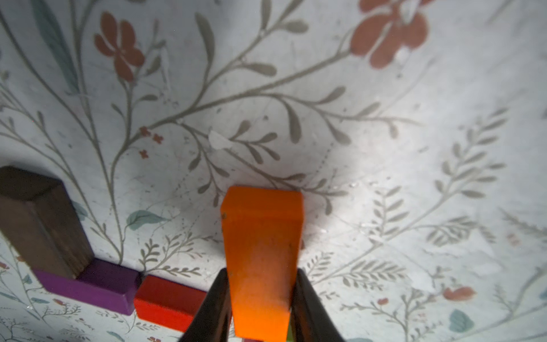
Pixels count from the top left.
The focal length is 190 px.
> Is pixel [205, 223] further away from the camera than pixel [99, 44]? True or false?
True.
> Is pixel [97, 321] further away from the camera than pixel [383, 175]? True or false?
True.
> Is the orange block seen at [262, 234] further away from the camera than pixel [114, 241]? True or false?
False.
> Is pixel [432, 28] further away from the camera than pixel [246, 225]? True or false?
False.
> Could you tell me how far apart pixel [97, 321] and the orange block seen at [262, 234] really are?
23.5 cm or so.
